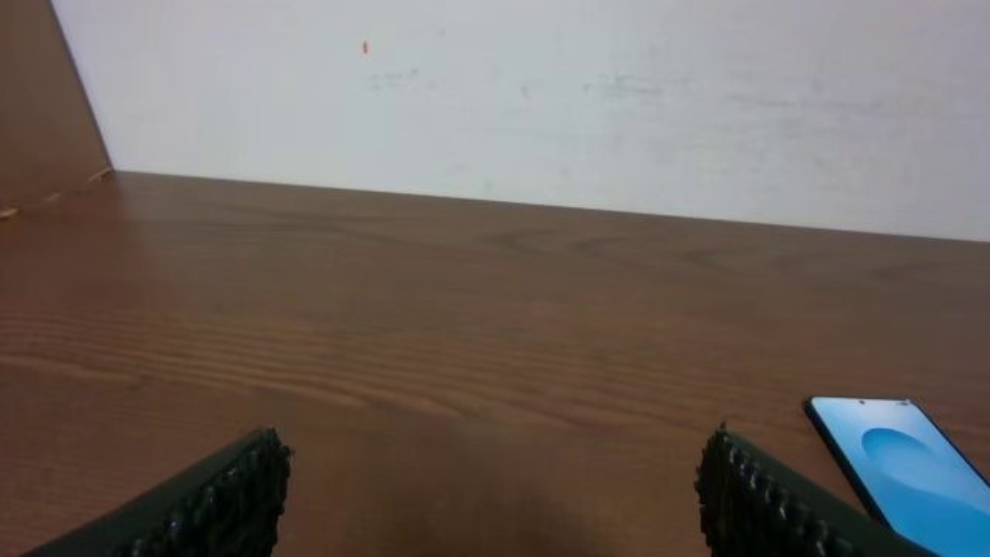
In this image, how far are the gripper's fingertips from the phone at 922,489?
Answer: About 318 millimeters from the phone at 922,489.
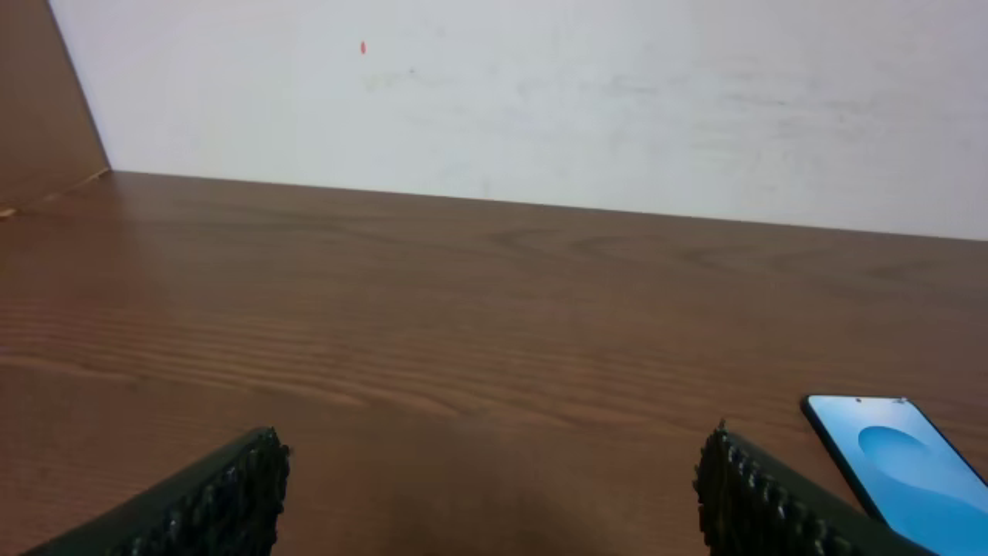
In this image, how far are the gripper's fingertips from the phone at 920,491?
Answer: About 315 millimeters from the phone at 920,491.
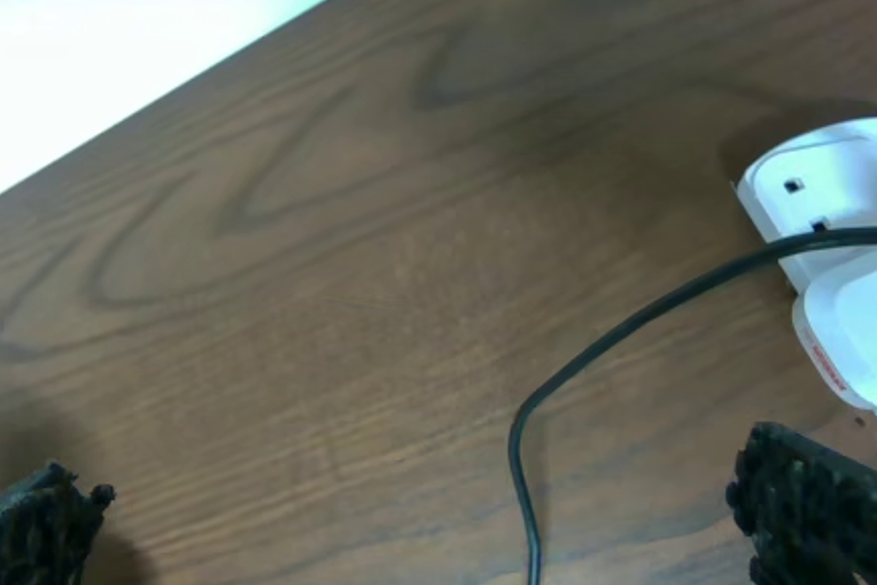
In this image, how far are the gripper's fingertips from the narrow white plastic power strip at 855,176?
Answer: About 251 millimeters from the narrow white plastic power strip at 855,176.
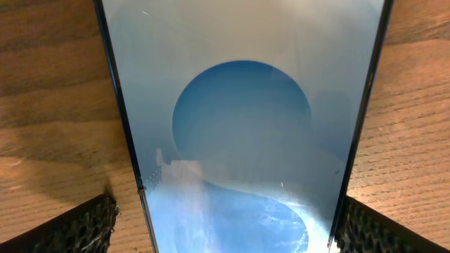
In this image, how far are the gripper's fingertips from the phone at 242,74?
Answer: About 57 millimeters from the phone at 242,74.
